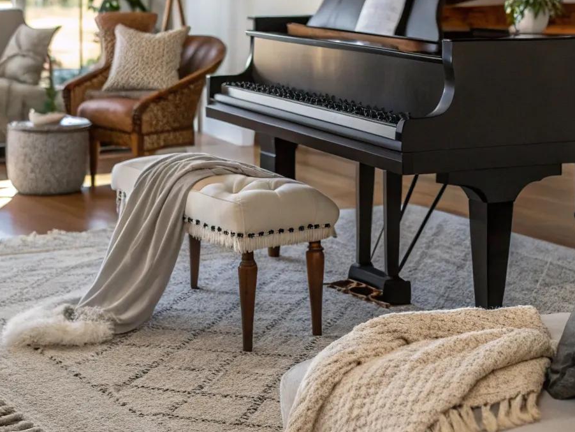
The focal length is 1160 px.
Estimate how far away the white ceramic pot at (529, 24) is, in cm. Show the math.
Endpoints: (514, 22), (548, 22)
Actual size ~ 15.6 cm
Size in the image = 548 - 514 = 34 px
Depth = focal length * actual size / size in the image = 1160 * 15.6 / 34 = 532.2 cm
